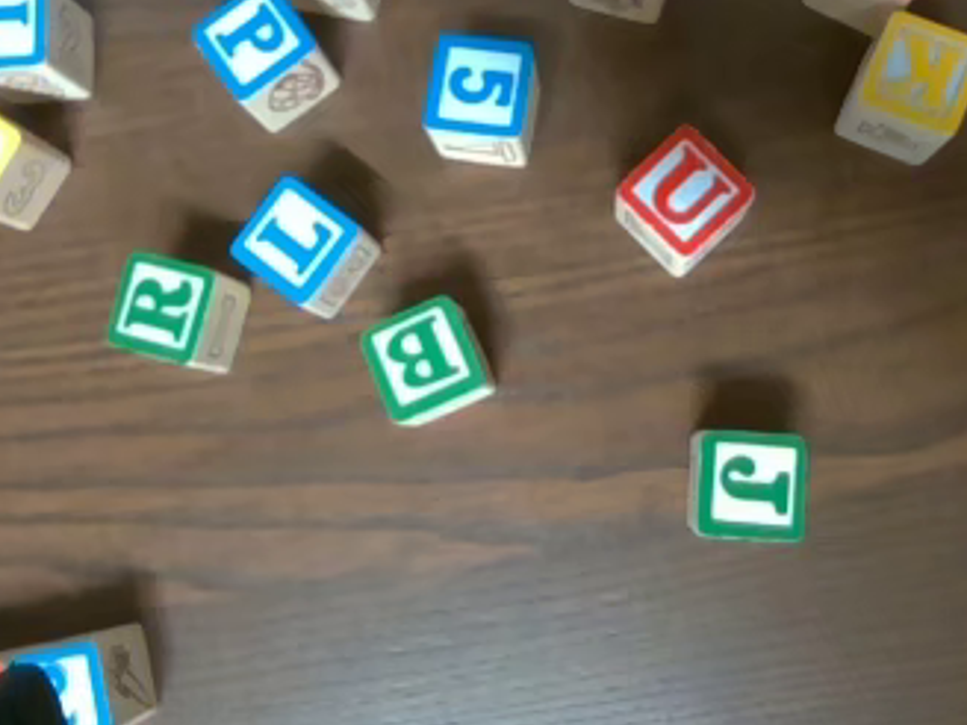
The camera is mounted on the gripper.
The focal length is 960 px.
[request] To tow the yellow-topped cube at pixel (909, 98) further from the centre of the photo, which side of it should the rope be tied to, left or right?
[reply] Right
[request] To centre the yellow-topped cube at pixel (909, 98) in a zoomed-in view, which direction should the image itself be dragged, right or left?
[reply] Left
